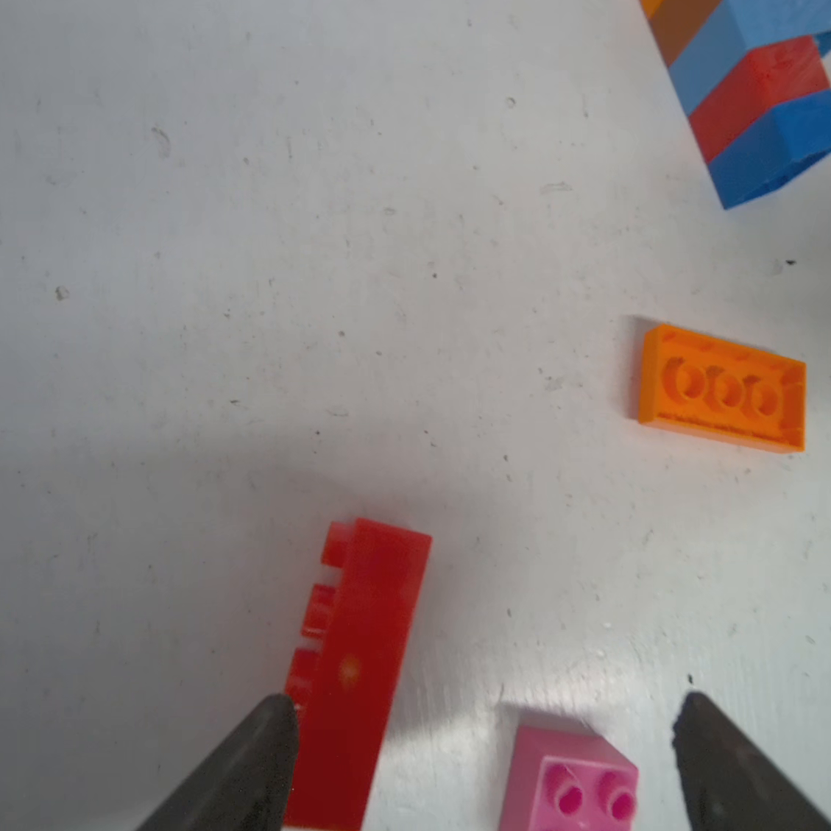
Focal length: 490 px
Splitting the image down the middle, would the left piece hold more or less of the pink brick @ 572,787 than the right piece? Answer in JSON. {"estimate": "less"}
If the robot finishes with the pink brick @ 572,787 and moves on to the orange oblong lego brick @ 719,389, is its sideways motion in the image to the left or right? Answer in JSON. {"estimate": "right"}
